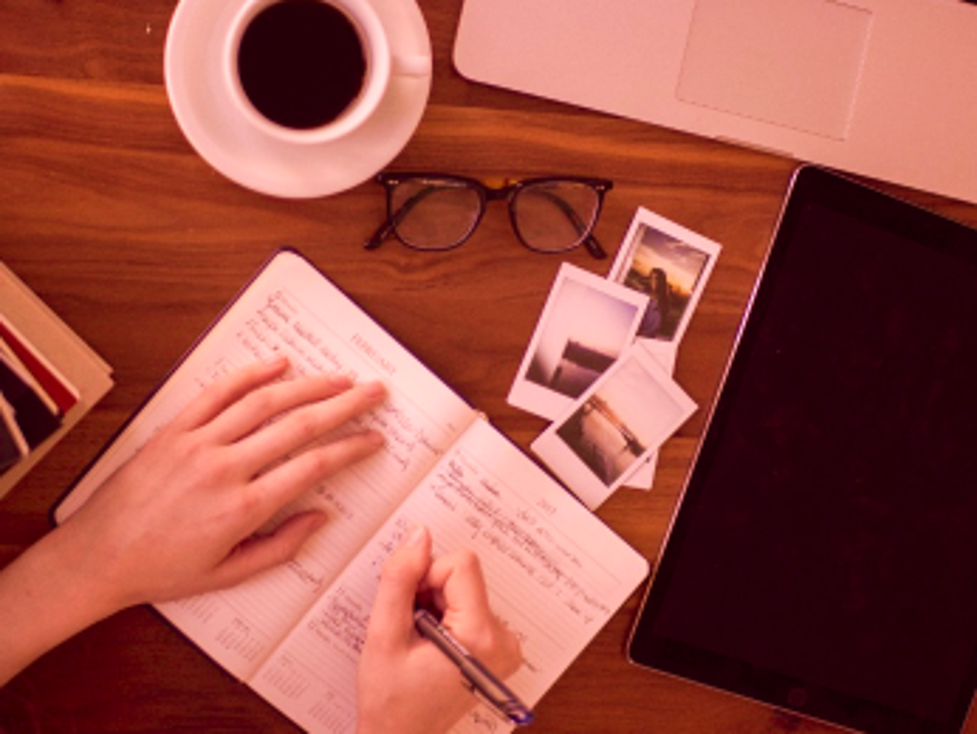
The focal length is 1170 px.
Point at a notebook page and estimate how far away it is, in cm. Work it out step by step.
Position in the image: (345, 495)
Edge pixels: (232, 670), (345, 297)
Size in the image = sqrt((345 - 232)**2 + (670 - 297)**2) = 390 px
True size ~ 23.6 cm
Distance = focal length * true size / size in the image = 1170 * 23.6 / 390 = 70.8 cm
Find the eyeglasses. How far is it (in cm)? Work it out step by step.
Position in the image: (470, 199)
Edge pixels: (388, 210), (600, 210)
Size in the image = 600 - 388 = 212 px
True size ~ 13.1 cm
Distance = focal length * true size / size in the image = 1170 * 13.1 / 212 = 72.3 cm
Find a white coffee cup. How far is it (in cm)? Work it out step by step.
Position in the image: (368, 46)
Edge pixels: (227, 38), (424, 74)
Size in the image = sqrt((424 - 227)**2 + (74 - 38)**2) = 200 px
True size ~ 10.7 cm
Distance = focal length * true size / size in the image = 1170 * 10.7 / 200 = 62.6 cm
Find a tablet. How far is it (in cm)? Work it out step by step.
Position in the image: (871, 467)
Edge pixels: (780, 704), (961, 230)
Size in the image = sqrt((961 - 780)**2 + (704 - 230)**2) = 507 px
True size ~ 31.6 cm
Distance = focal length * true size / size in the image = 1170 * 31.6 / 507 = 72.9 cm
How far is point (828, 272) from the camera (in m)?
0.721
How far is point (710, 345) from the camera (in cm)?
74.1
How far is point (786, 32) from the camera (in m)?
0.714
